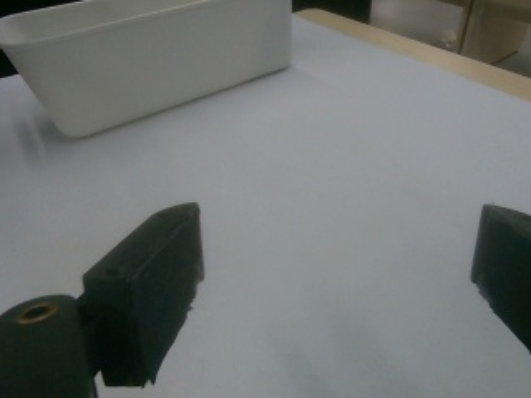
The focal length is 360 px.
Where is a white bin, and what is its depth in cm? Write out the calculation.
Location: (115, 58)
Opposite edges: (26, 80), (289, 27)
Size in pixels = √((289 − 26)² + (80 − 27)²) = 268 px
True size ≈ 25.8 cm
Depth = focal length × true size / size in pixels = 360 × 25.8 / 268 = 34.7 cm
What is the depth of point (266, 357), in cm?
19.0
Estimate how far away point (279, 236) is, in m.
0.250
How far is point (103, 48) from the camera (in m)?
0.312
